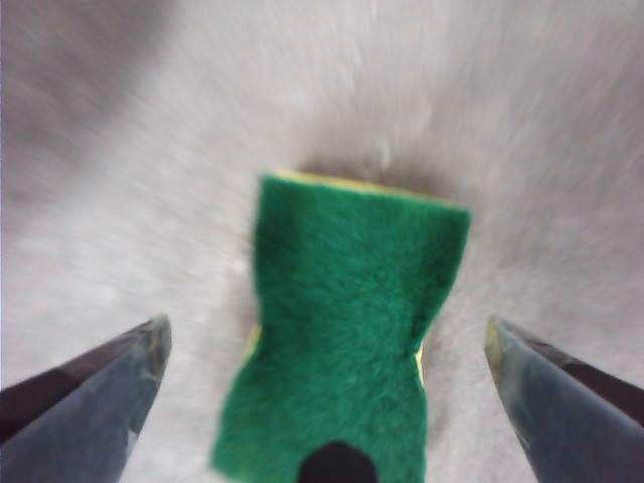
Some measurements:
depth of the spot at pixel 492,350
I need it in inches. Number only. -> 5.1
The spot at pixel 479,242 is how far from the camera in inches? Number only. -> 6.7
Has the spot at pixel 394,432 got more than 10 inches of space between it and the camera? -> No.
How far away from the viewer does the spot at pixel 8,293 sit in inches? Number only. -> 7.1
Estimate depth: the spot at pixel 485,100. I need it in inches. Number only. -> 6.7
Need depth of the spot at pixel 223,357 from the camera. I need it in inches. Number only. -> 6.9
